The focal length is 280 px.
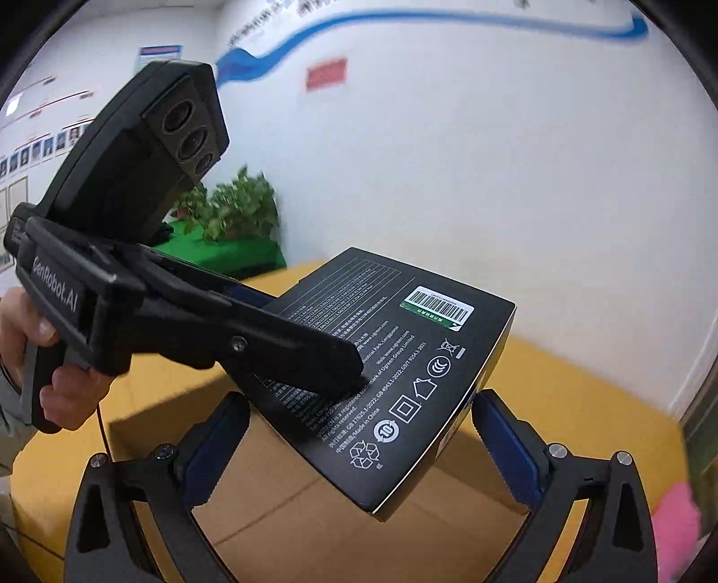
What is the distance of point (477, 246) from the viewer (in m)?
0.628

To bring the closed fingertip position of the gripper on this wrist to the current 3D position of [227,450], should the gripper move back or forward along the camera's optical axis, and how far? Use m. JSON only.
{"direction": "back", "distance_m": 0.048}

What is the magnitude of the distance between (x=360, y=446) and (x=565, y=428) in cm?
50.0

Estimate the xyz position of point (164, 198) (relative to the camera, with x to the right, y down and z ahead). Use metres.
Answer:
(-0.078, -0.044, 0.082)

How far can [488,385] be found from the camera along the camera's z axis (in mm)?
472

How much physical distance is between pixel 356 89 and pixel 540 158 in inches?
24.07

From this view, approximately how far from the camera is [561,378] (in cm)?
48.9

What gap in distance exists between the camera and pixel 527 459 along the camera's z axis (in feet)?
0.205

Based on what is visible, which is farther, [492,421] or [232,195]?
[232,195]

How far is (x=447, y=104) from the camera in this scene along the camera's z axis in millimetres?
533

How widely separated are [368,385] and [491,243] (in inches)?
24.54

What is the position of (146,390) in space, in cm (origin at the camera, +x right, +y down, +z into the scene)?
(-29.7, 11.1, 28.3)

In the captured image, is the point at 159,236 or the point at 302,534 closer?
the point at 302,534

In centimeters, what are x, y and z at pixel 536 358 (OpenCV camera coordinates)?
(41.7, 11.4, 55.3)

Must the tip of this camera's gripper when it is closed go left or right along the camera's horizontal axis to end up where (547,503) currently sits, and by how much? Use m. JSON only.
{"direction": "right", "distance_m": 0.045}

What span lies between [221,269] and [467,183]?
991 millimetres

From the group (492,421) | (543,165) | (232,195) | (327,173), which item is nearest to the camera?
(492,421)

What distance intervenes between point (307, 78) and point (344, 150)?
423mm

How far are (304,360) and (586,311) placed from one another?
2.177 feet

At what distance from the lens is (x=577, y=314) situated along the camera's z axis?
493mm

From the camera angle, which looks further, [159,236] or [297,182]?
[159,236]

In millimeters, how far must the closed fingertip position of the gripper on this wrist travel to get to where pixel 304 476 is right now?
252

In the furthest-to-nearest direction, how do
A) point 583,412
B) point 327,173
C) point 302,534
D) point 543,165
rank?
1. point 327,173
2. point 543,165
3. point 583,412
4. point 302,534

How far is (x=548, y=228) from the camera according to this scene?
0.492 m

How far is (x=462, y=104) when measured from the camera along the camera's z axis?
0.508 metres

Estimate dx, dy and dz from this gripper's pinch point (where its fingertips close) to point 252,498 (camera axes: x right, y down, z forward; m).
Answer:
(-0.133, 0.191, 0.129)

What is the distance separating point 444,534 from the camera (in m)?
0.229
